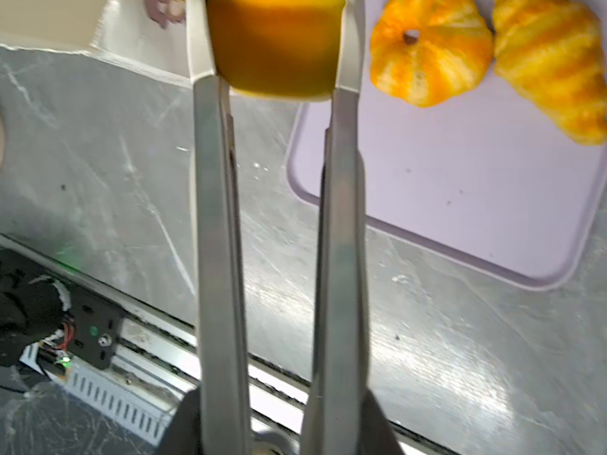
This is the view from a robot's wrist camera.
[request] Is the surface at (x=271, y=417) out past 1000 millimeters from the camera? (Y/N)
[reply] N
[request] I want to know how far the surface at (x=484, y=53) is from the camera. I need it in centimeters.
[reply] 37.8 centimeters
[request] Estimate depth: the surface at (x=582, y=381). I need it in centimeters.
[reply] 43.2 centimeters
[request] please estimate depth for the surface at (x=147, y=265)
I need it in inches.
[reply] 21.1 inches
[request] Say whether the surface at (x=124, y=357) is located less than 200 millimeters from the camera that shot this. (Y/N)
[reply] N
